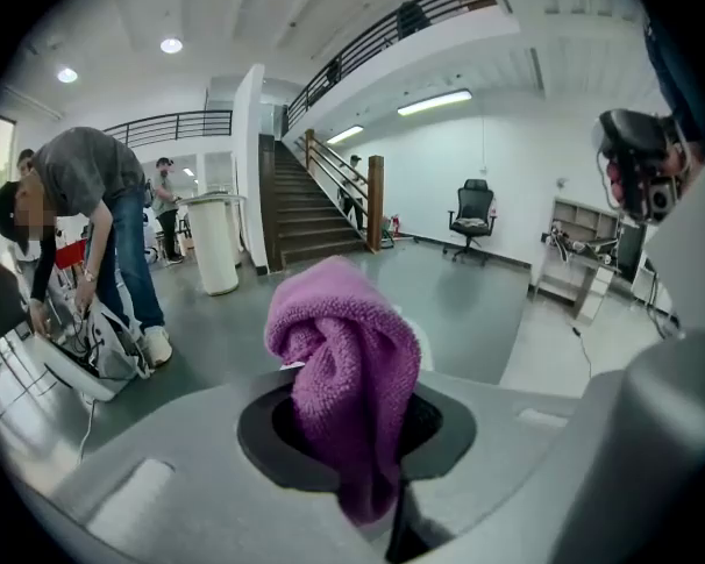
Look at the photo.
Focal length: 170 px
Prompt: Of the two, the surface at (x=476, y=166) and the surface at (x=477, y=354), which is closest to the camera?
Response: the surface at (x=477, y=354)

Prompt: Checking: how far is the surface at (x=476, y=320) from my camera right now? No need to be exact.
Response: 3 feet

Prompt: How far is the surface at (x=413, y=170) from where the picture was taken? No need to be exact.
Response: 9 feet

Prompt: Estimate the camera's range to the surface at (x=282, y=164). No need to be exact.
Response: 10 feet

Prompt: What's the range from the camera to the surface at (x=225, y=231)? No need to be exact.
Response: 4 feet

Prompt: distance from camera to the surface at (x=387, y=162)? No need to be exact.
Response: 10 feet

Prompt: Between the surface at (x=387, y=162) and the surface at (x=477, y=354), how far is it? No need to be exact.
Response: 12 feet

